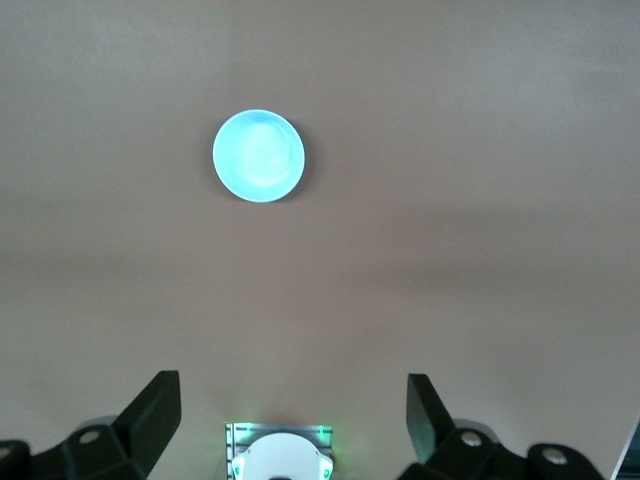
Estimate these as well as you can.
Question: narrower than 64 millimetres, the blue bowl?
Answer: No.

